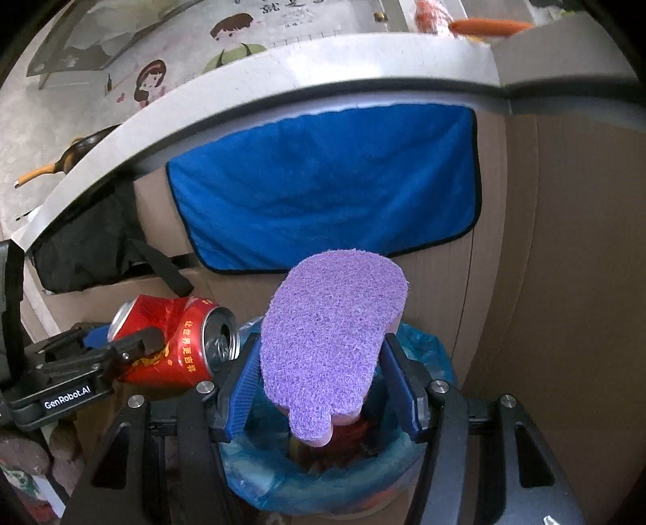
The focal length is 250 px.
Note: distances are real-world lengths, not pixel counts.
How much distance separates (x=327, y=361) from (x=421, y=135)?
22.8cm

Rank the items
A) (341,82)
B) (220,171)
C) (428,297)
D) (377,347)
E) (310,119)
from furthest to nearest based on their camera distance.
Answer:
(428,297)
(220,171)
(310,119)
(341,82)
(377,347)

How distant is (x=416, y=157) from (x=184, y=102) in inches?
10.01

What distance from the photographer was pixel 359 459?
16.5cm

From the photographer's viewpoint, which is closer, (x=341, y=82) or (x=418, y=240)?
(x=341, y=82)

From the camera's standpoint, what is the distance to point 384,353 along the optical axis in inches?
4.01

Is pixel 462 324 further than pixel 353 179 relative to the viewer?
Yes

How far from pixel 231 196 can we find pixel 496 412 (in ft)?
0.94

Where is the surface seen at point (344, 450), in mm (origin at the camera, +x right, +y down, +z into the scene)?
(20, 153, 174)

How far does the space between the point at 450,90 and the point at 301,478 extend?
0.40m

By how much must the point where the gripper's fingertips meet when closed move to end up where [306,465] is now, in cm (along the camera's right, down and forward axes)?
(-1.4, 12.9, 3.8)

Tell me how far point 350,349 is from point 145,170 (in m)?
0.35

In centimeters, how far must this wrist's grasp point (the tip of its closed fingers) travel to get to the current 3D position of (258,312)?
23.8

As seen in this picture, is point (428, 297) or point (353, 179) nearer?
point (353, 179)

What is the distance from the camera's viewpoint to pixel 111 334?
12.7cm

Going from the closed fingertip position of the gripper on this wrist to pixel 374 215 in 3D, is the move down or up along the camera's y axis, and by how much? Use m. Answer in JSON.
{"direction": "up", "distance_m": 0.097}

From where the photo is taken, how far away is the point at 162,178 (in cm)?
25.9

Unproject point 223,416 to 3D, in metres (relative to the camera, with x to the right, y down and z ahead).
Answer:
(-0.030, 0.043, 0.062)

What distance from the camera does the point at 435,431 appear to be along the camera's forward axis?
55 mm

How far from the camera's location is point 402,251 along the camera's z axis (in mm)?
272

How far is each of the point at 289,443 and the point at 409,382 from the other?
0.18m

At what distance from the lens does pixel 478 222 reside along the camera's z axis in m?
0.25

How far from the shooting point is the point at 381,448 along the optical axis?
0.556 feet

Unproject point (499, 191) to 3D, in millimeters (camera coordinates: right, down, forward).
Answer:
(214, -98, 231)

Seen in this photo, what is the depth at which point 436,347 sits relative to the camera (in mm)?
237

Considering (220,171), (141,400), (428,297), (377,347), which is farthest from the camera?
(428,297)

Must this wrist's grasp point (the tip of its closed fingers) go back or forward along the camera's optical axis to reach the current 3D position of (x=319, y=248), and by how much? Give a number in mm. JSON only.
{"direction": "forward", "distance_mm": 146}
